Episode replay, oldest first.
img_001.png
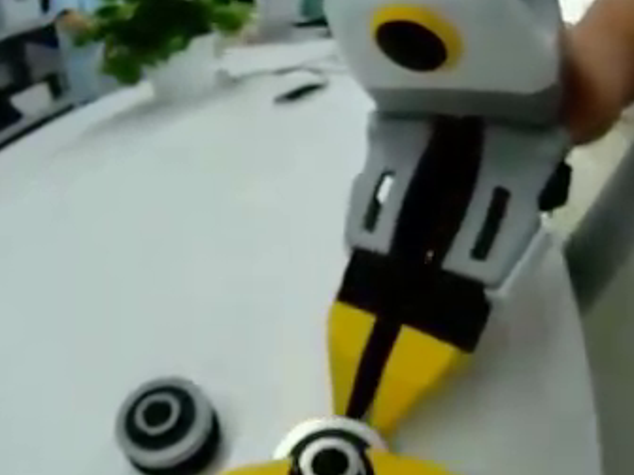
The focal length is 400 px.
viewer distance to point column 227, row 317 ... 21.0 centimeters
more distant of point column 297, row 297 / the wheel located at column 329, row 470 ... Point column 297, row 297
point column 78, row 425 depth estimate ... 15.3 centimeters
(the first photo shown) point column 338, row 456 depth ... 12.0 centimeters
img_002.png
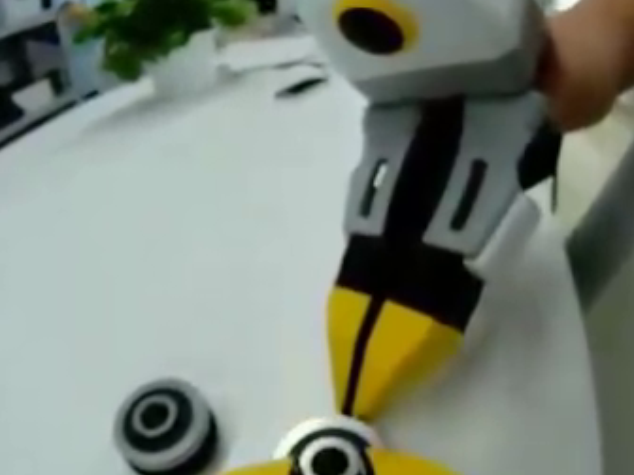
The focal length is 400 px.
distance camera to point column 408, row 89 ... 13.6 centimeters
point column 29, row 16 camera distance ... 155.0 centimeters
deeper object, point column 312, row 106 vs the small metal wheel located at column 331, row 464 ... Point column 312, row 106
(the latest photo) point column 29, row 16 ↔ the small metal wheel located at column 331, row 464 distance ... 253.1 centimeters
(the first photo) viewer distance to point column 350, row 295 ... 15.2 centimeters
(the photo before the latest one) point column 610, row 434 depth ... 80.6 centimeters
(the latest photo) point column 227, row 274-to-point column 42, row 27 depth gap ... 162.5 centimeters
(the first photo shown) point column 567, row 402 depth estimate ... 13.9 centimeters
